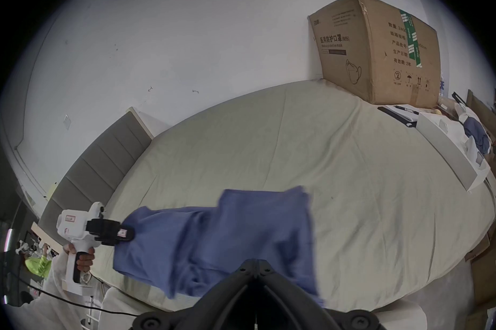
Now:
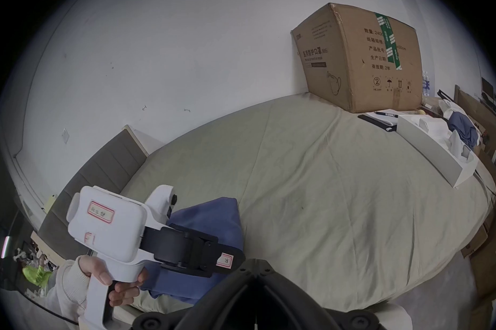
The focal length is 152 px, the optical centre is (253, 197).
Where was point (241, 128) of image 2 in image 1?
[256, 111]
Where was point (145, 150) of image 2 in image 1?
[150, 132]
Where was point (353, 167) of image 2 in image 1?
[379, 159]
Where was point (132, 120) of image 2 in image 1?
[137, 102]
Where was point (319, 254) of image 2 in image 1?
[352, 247]
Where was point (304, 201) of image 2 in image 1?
[334, 191]
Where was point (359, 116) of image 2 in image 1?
[379, 108]
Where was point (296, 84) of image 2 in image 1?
[311, 70]
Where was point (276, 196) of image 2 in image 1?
[303, 183]
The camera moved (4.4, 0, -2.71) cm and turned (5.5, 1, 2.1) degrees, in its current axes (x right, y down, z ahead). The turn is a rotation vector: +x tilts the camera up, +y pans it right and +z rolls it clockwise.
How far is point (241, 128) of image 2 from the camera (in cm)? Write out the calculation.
In image 1: (256, 111)
Lens distortion: too large to triangulate
Depth by eye: about 67.0 cm
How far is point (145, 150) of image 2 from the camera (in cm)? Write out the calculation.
In image 1: (150, 132)
Lens distortion: too large to triangulate
Depth by eye: about 117.6 cm
